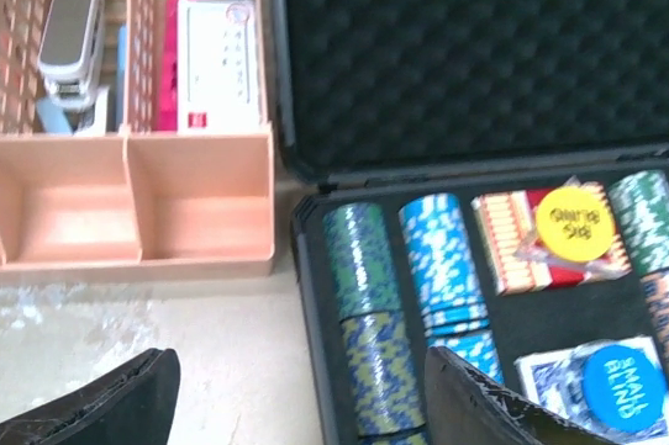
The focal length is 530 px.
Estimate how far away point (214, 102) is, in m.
0.354
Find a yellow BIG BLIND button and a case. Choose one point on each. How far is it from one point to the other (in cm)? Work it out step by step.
Yellow BIG BLIND button: at (572, 215), depth ≈ 33.2 cm
Case: at (482, 80), depth ≈ 35.7 cm
Gap in the image plane ≈ 10.6 cm
Depth gap = 35.7 - 33.2 = 2.5 cm
Straight-line distance = √(gap in the image plane² + depth gap²) = √(10.6² + 2.5²) = 10.9 cm
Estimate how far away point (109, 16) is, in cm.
40.9
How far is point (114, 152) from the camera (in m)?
0.310
